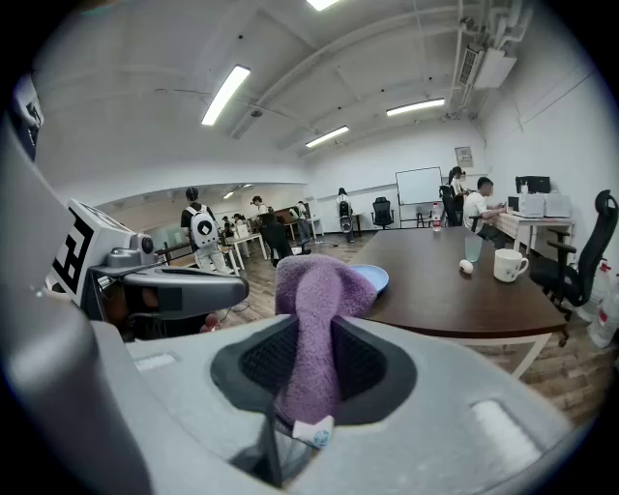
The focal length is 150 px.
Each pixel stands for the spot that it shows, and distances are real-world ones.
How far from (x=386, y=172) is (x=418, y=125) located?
1.822 m

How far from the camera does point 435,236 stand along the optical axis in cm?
86.6

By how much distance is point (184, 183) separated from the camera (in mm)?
2278

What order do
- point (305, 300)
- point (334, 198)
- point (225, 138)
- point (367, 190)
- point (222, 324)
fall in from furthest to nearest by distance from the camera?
1. point (334, 198)
2. point (367, 190)
3. point (225, 138)
4. point (222, 324)
5. point (305, 300)

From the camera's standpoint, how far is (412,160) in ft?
11.393

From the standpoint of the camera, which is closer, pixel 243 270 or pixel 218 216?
pixel 243 270

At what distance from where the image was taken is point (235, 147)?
3.122 meters

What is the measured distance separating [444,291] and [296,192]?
601.7cm

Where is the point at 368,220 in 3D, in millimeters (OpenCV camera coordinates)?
(1873, -756, 4756)

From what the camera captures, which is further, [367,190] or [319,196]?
[319,196]

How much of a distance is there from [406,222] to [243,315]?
464.4 centimetres

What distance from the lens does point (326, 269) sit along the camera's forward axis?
0.382 ft

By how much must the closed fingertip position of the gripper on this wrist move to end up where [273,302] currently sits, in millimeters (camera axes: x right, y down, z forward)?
(-536, 758, 1784)

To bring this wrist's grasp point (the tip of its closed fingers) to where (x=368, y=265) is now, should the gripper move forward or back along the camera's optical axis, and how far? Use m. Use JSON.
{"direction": "forward", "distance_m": 0.532}

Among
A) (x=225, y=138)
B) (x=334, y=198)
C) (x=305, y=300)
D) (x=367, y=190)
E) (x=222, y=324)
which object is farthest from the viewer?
(x=334, y=198)

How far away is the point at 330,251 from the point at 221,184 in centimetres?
316.6

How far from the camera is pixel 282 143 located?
13.401 feet

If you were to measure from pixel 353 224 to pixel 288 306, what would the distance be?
517.2 centimetres

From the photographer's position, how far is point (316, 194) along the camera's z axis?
18.250ft

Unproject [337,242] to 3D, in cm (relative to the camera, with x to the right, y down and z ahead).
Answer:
(77.4, -3.2, 460.9)

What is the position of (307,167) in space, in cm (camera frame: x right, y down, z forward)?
(-22.8, -301.8, 546.2)

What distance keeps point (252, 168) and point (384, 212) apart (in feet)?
13.171

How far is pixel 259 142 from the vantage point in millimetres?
3697

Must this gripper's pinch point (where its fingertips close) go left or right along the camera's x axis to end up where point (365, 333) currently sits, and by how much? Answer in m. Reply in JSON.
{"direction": "right", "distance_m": 0.037}

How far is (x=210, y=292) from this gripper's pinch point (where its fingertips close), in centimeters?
8.2

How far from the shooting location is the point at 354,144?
4.283 meters

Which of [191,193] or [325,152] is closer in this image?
[191,193]
